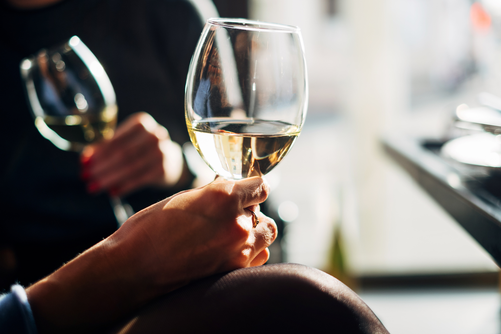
Would you mind estimating how wide the wine glass bowl @ (246, 95) is?
Options: 3.3 inches | 32.8 inches | 15.3 inches | 7.1 inches
3.3 inches
Would a 7 inches slot accommodate the wine glass @ (72, 101) widthwise?
Options: Yes | No
Yes
Please tell me how long the rim of wine glass @ (252, 27) is.
Options: 11.1 inches | 5.3 inches | 23.3 inches | 2.5 inches
2.5 inches
Quick one: depth of the wine glass @ (72, 101)?
Options: 24.6 inches | 38.9 inches
24.6 inches
